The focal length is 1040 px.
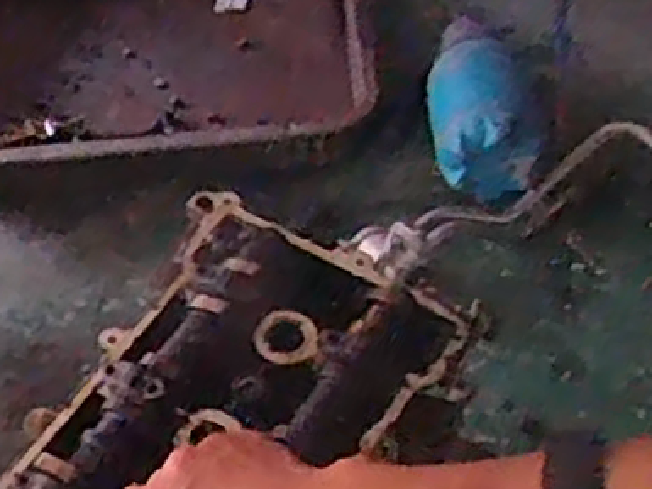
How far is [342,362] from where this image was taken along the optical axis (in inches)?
24.83

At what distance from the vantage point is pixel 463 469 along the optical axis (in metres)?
0.443

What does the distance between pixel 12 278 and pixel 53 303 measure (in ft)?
0.222

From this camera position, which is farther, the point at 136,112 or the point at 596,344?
the point at 136,112

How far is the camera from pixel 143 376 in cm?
60.9

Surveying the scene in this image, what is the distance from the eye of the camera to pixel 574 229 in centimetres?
129.1

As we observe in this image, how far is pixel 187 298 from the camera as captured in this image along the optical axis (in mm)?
664

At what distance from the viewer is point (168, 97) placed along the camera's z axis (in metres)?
1.561

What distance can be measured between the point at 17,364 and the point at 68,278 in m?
0.128

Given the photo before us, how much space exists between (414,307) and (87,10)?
1117 millimetres

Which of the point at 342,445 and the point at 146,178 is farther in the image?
the point at 146,178

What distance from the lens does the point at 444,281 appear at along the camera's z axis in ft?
4.219

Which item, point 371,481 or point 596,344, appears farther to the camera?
point 596,344

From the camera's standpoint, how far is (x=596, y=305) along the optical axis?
1.281 metres

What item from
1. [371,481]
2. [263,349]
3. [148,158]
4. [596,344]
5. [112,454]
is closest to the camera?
[371,481]

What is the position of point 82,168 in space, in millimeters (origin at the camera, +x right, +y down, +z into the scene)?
(-332, -103, 1405)

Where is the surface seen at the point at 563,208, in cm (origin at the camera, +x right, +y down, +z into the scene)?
(29.3, -4.3, 129.7)

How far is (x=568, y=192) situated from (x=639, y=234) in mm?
99

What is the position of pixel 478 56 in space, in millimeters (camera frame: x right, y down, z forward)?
(196, -242, 1358)

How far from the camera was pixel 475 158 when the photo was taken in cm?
130.8

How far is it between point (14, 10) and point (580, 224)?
3.052 feet

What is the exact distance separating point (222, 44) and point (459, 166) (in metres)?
0.525

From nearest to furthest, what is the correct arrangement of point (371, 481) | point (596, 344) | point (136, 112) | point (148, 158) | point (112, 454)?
point (371, 481)
point (112, 454)
point (596, 344)
point (148, 158)
point (136, 112)
